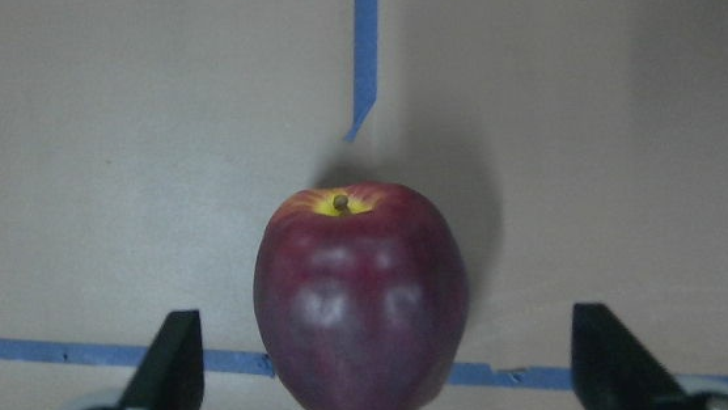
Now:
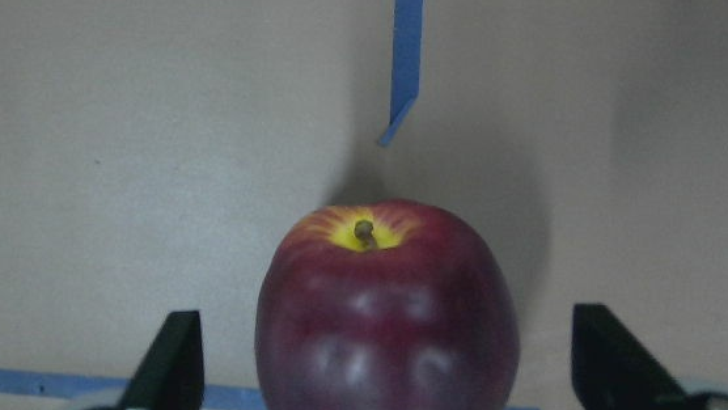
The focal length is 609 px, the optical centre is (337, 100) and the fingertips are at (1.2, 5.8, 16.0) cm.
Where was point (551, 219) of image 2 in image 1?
[502, 198]
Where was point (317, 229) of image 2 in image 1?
[302, 204]
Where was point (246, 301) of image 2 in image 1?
[237, 277]
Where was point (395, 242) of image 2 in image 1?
[367, 208]
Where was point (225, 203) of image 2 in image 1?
[217, 194]
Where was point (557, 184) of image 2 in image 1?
[499, 170]
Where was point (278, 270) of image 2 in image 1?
[272, 235]
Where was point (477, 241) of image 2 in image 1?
[433, 209]
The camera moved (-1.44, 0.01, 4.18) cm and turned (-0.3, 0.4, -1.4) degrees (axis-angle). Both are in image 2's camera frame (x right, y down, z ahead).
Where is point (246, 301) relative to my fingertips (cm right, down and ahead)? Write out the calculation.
In image 1: (237, 277)
Lens distortion: small
With the camera's turn undone = (237, 277) rotated by (0.3, -0.4, 1.4) degrees = (229, 271)
Disparity in y = 271 - 301 = -30 px
Pixels from centre = 271 - 100 = 171 px
Depth = (focal length × move down - pixels from centre × move ahead) / disparity = (609 × 0.01 - 171 × 4.18) / (-30) = (6.09 - 714.78) / (-30) = -708.69 / (-30) = 23.6 cm
Right of the camera = (x - centre x) × depth / focal length = (246 - 337) × 23.6 / 609 = -3.5 cm
Down from the camera = (y - centre y) × depth / focal length = (301 - 100) × 23.6 / 609 = 7.8 cm
Offset = (right, down, depth) - fingertips = (-3.5, 7.8, 23.6) - (1.2, 5.8, 16.0) = (-4.7, 2.0, 7.6) cm
If I closed now, would that point be between the fingertips? no
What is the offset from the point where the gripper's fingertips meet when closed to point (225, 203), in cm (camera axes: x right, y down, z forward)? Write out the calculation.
In image 1: (217, 194)
Lens distortion: small
With the camera's turn undone = (217, 194) rotated by (0.3, -0.4, 1.4) degrees = (210, 188)
Disparity in x = 210 - 225 = -15 px
Pixels from centre = 210 - 337 = -127 px
Depth = (focal length × move right - pixels from centre × move ahead) / disparity = (609 × (-1.44) - (-127) × 4.18) / (-15) = (-876.96 - (-530.86)) / (-15) = -346.1 / (-15) = 23.1 cm
Right of the camera = (x - centre x) × depth / focal length = (225 - 337) × 23.1 / 609 = -4.2 cm
Down from the camera = (y - centre y) × depth / focal length = (203 - 100) × 23.1 / 609 = 3.9 cm
Offset = (right, down, depth) - fingertips = (-4.2, 3.9, 23.1) - (1.2, 5.8, 16.0) = (-5.4, -1.9, 7.1) cm
If I closed now, would that point be between the fingertips? no
